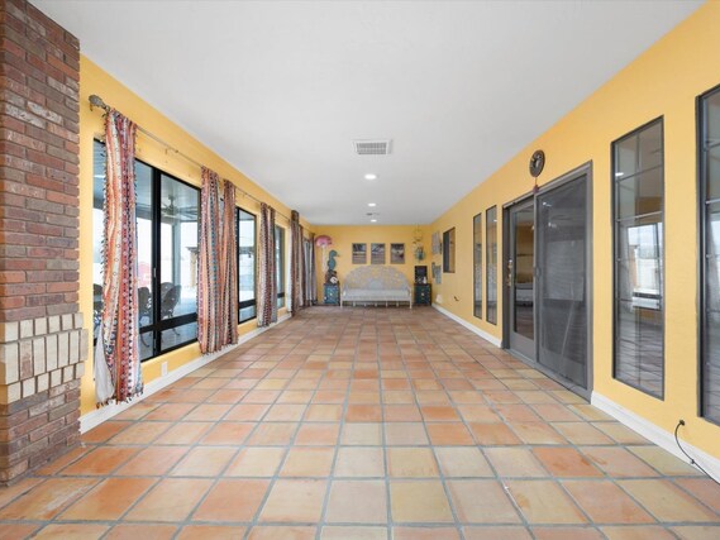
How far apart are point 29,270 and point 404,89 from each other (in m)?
2.80

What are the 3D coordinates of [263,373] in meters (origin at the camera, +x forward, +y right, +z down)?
(3.84, -1.06, 1.15)

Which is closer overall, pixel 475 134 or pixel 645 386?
pixel 645 386

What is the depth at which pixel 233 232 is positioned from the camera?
4.77m

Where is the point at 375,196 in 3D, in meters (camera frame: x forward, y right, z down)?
(6.99, 0.32, -1.49)

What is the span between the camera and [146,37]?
2.27 meters

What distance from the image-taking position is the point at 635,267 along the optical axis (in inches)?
96.9

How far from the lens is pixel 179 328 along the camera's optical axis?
159 inches

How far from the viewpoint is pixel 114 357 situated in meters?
2.67

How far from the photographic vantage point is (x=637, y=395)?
239 cm

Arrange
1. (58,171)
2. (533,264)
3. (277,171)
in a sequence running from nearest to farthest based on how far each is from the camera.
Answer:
(58,171), (533,264), (277,171)

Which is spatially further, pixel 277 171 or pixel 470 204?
pixel 470 204

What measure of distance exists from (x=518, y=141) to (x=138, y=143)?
3.90 m

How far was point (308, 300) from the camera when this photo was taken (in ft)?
33.7

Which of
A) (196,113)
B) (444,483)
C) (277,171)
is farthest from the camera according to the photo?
(277,171)

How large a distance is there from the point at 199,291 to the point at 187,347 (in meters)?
0.63

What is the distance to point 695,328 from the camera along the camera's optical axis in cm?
193

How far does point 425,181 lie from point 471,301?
2.41 metres

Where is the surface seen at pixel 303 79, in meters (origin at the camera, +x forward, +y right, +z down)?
(2.69, -0.44, -1.48)

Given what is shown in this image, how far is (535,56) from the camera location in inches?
92.5

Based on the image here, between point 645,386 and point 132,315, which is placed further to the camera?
point 132,315

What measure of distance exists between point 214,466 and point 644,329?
117 inches

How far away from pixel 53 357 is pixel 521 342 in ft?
14.7
